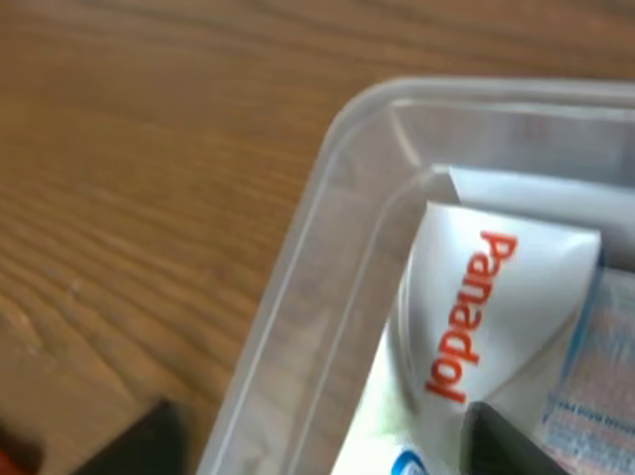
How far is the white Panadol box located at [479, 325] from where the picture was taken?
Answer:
5.5 inches
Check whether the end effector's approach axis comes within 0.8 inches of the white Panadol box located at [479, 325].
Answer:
no
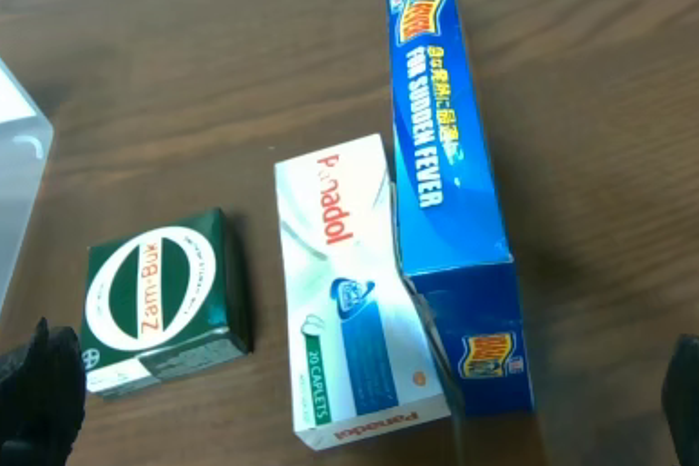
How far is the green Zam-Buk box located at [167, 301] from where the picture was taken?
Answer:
9.1 inches
